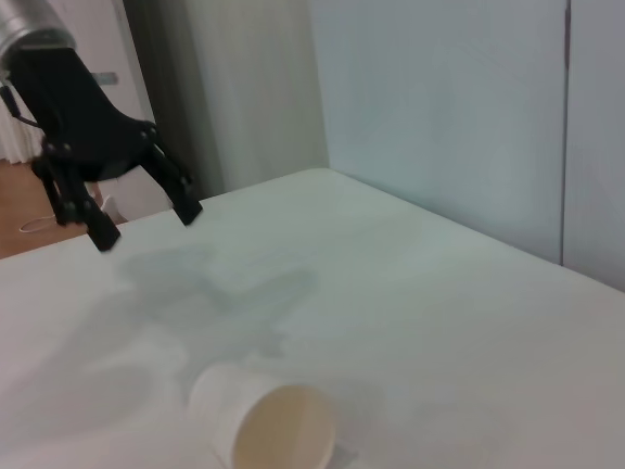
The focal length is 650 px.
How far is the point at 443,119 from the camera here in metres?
0.740

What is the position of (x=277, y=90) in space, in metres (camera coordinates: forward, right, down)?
(1.285, -0.069, -0.281)

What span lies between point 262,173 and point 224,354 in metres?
0.944

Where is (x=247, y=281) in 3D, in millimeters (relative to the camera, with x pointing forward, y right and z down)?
(678, -66, 49)

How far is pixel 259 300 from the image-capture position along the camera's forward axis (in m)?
0.639

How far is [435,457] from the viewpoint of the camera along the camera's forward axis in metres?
0.423

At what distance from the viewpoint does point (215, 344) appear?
575 millimetres

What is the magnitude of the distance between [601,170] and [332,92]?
1.432ft

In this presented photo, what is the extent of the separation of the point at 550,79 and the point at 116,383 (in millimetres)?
460

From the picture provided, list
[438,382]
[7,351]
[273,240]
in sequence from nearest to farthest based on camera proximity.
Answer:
[438,382] < [7,351] < [273,240]

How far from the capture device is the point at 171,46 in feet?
5.657

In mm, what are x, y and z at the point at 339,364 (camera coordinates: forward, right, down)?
(527, 21, 104)

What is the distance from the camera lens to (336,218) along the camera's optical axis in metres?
0.806

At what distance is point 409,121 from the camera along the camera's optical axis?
0.793 m

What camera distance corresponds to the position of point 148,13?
1.797 metres

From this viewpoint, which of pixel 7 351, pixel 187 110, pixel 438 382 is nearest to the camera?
pixel 438 382

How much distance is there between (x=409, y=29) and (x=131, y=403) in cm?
49.3

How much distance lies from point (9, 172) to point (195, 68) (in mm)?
2181

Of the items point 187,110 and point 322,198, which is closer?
point 322,198

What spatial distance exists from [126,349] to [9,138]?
3.173 meters

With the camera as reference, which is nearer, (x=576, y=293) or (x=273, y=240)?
(x=576, y=293)

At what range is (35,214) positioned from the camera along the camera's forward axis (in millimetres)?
2785

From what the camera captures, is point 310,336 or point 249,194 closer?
point 310,336
